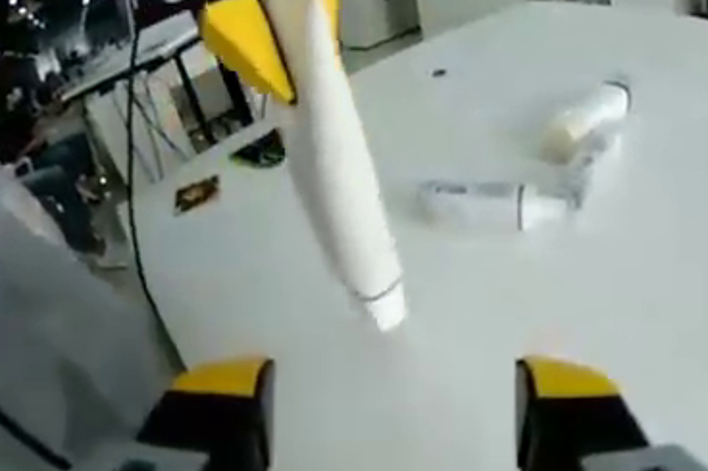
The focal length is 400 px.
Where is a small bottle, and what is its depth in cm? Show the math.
Position in the image: (497, 204)
Endpoints: (421, 204), (566, 208)
Size in pixels = sqrt((566 - 421)^2 + (208 - 204)^2) = 145 px
Real size: about 11.5 cm
Depth = focal length * real size / size in pixels = 400 * 11.5 / 145 = 31.7 cm
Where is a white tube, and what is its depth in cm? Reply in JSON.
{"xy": [326, 137], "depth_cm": 15.1}
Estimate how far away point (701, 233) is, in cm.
23.8
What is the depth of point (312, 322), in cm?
26.1
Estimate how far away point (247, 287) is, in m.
0.301
